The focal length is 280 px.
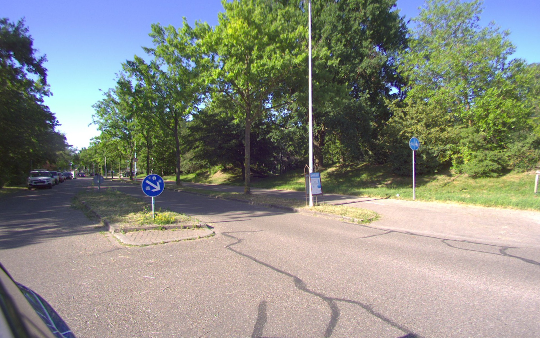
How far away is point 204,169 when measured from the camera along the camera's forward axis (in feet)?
134

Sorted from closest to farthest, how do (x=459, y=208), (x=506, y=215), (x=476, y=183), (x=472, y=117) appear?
(x=506, y=215) → (x=459, y=208) → (x=476, y=183) → (x=472, y=117)

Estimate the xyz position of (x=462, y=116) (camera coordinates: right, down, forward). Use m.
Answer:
(12.63, -3.19, 17.99)

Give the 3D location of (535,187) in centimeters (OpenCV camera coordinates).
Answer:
(1277, 90, 1330)

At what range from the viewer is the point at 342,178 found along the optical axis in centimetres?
2270

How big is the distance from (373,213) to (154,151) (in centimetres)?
4442

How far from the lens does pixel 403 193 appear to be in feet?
45.1

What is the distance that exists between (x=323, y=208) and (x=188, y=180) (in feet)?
99.5

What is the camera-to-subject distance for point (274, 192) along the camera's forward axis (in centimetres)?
1788

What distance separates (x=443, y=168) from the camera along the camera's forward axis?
63.8 ft

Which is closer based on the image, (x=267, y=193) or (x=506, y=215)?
(x=506, y=215)

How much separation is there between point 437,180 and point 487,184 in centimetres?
258

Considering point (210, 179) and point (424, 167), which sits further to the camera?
point (210, 179)

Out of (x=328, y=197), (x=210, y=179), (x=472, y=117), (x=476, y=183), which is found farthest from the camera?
(x=210, y=179)

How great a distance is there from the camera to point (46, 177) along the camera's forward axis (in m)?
27.2

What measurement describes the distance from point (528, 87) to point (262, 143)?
816 inches

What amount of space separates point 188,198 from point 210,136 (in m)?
12.3

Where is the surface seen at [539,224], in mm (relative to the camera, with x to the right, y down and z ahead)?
(7257, 1449, 7456)

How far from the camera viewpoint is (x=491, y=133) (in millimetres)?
17782

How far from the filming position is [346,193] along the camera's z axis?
16.1 meters

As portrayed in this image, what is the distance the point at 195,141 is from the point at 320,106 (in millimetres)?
15837

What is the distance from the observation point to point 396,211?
31.9 feet

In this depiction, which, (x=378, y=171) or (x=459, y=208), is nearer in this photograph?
(x=459, y=208)
